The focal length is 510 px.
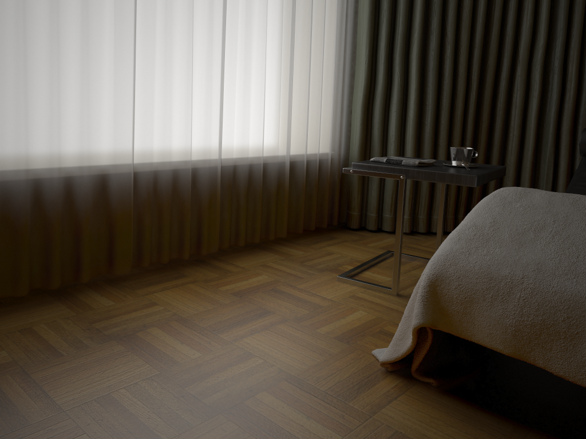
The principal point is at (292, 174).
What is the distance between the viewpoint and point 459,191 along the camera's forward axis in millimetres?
3140

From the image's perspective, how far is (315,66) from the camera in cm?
281

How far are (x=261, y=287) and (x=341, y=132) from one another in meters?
1.24

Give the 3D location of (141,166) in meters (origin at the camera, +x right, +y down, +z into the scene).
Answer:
(-0.63, -0.03, 2.10)

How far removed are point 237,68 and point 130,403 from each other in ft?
5.23

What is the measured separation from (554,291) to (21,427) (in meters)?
1.23

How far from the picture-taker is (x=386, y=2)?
2908mm

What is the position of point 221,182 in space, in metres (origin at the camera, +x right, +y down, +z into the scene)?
(-0.34, 0.04, 2.44)

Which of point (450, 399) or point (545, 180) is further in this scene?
point (545, 180)

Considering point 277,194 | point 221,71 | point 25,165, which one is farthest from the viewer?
point 277,194

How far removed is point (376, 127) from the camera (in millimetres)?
3022

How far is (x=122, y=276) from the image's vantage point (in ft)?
7.00

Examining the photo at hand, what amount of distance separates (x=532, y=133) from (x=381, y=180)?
0.95 meters

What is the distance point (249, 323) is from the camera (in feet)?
5.66

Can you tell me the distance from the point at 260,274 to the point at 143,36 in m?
1.12

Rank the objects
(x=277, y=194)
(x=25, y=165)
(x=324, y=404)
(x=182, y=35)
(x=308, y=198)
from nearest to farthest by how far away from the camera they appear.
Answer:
(x=324, y=404), (x=25, y=165), (x=182, y=35), (x=277, y=194), (x=308, y=198)

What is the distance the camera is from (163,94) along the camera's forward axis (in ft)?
6.94

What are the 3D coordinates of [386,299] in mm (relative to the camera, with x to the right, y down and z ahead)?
(370, 497, 1996)

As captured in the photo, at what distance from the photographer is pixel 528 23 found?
2997mm

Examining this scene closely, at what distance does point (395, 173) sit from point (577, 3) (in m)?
1.88

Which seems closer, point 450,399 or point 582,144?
point 450,399

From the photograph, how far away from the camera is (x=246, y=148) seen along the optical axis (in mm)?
2473

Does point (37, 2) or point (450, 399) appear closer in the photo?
point (450, 399)
